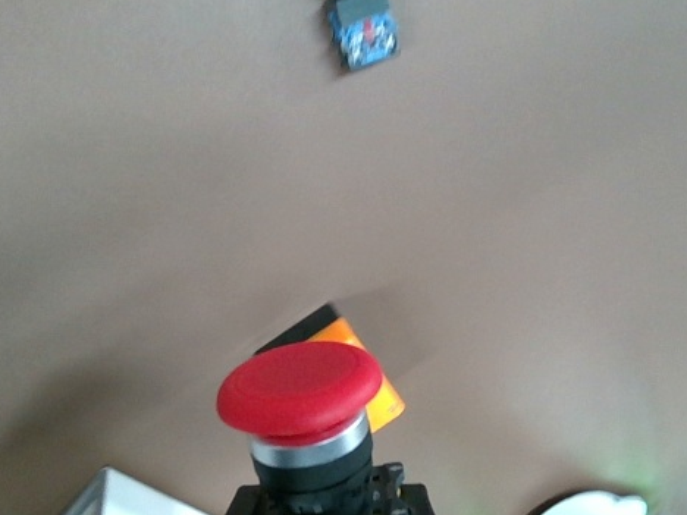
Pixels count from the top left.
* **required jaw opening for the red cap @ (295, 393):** 1.4 inches
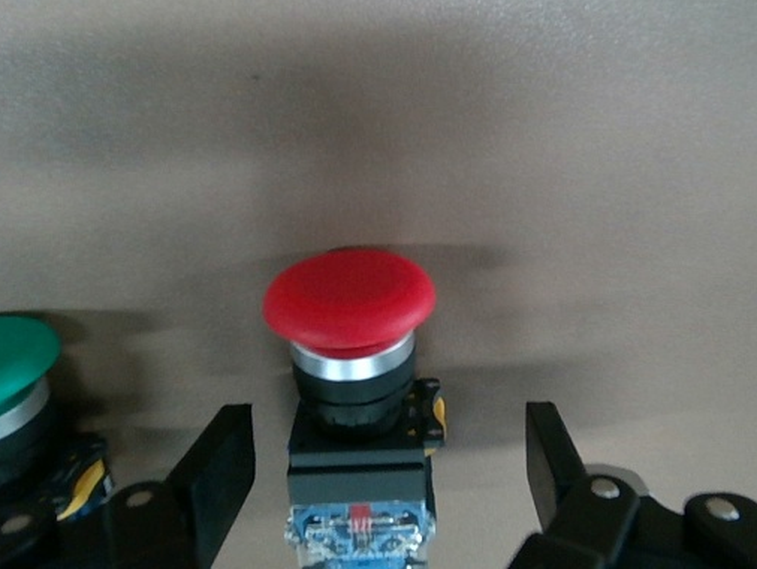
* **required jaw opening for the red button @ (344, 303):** 1.5 inches
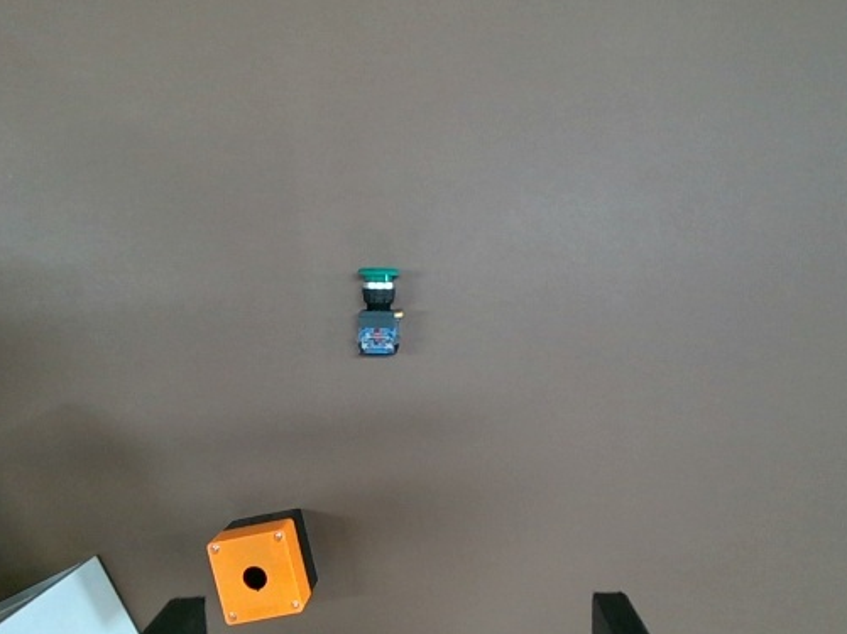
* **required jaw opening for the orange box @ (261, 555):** 3.5 inches
